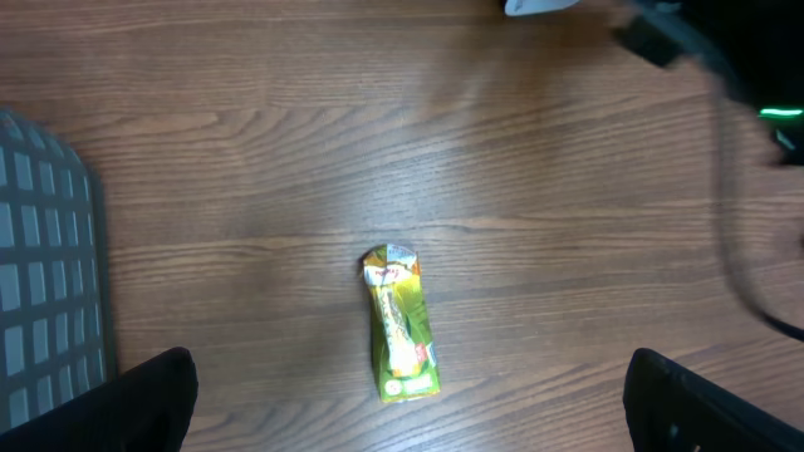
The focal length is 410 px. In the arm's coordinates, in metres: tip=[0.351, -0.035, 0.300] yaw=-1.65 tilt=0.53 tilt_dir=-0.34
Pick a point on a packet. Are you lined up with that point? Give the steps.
Packet: at (402, 328)
Spot straight below the gripper: (355, 278)
Error right in the picture ~ 0.039 m
Error up in the picture ~ -0.039 m
Picture right, in the arm's axes = (cos(yaw), sin(yaw)) = (cos(-1.65), sin(-1.65)) = (-0.079, -0.997)
Picture up, in the arm's axes = (-sin(yaw), cos(yaw)) = (0.997, -0.079)
Move = error right * picture right + error up * picture up = 0.039 * (-0.079, -0.997) + (-0.039) * (0.997, -0.079) = (-0.042, -0.036) m
Goal = tip + move = (0.351, -0.035) + (-0.042, -0.036) = (0.309, -0.071) m
Distance to move = sqrt((-0.042)**2 + (-0.036)**2) = 0.055 m
Lined up (within 0.02 m)? 0.055 >= 0.02, so no
